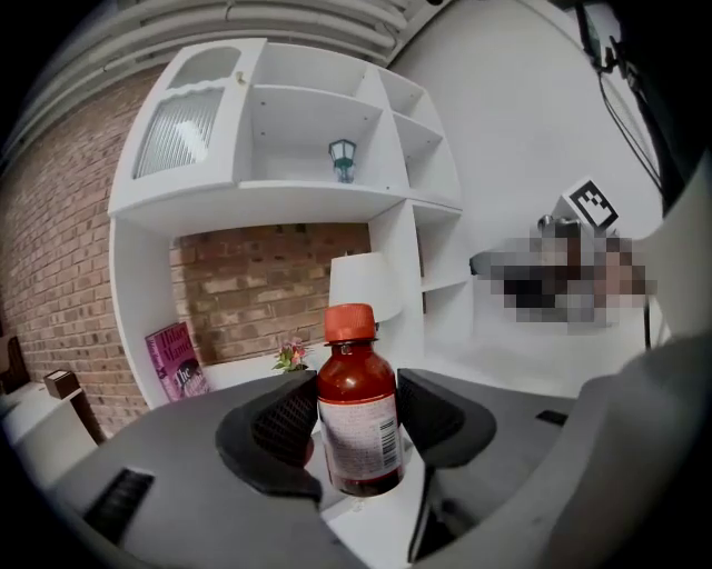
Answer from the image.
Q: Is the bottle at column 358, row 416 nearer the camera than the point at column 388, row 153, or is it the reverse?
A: bottle at column 358, row 416
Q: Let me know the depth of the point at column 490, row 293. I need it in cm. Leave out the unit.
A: 52.5
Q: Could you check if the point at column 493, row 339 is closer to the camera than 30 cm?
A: no
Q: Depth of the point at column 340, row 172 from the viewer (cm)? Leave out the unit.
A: 41.3
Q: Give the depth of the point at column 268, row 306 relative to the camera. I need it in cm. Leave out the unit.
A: 55.8
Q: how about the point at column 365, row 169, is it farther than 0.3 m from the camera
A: yes
